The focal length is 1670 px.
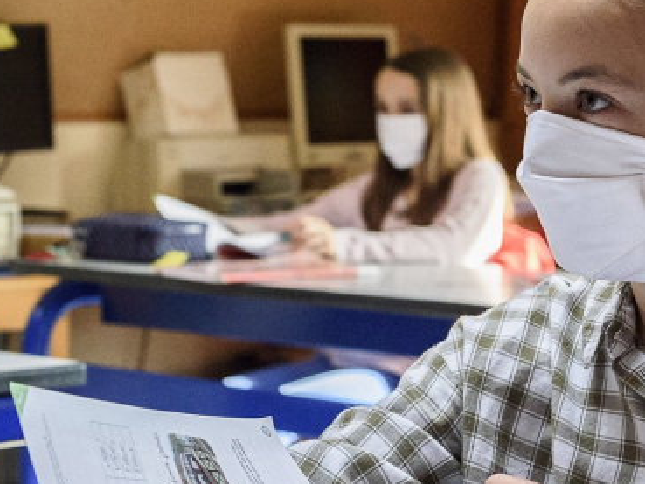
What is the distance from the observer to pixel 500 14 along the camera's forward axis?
6.39 metres

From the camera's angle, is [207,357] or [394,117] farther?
[207,357]

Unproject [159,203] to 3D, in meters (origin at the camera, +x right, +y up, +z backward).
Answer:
(-0.37, 0.09, -3.78)

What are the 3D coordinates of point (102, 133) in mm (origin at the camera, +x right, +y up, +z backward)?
(-687, 338, -5218)

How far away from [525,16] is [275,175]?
4231 mm

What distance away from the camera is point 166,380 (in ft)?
11.7

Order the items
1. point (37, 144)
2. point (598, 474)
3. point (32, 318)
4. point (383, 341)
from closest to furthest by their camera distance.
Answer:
point (598, 474) < point (383, 341) < point (32, 318) < point (37, 144)

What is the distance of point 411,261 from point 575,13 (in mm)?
2778

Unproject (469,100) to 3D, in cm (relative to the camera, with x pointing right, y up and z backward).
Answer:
(37, 35, -416)

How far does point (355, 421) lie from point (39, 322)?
268 cm

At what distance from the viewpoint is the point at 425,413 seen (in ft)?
4.07

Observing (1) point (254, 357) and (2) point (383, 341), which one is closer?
(2) point (383, 341)

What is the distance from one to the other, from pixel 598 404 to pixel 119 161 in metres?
4.21

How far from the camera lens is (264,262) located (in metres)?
3.69

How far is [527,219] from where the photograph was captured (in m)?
5.84

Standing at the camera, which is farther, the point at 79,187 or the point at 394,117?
the point at 79,187

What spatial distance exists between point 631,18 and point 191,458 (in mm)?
406

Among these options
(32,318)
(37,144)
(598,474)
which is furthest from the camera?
(37,144)

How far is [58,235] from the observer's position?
457 cm

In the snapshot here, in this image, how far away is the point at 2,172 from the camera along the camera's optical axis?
196 inches

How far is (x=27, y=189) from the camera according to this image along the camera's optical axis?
5040 millimetres

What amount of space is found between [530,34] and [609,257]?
16 cm

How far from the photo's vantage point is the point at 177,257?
3671mm
